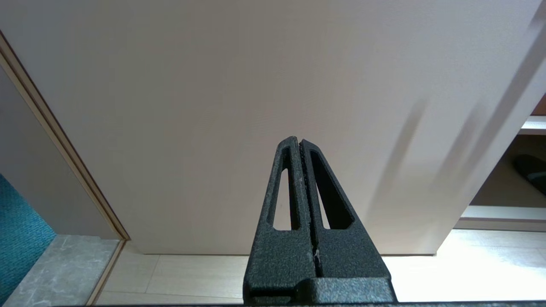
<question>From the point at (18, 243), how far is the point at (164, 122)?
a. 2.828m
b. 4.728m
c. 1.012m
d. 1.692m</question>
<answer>c.</answer>
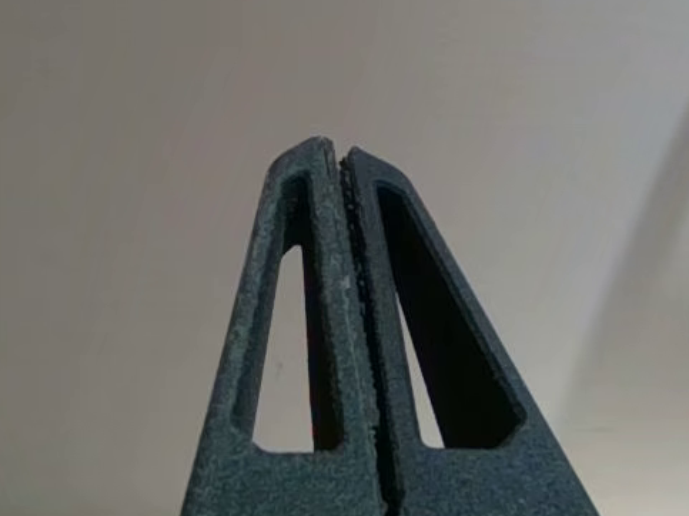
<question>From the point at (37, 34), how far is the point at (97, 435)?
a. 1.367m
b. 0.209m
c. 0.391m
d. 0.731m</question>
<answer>c.</answer>
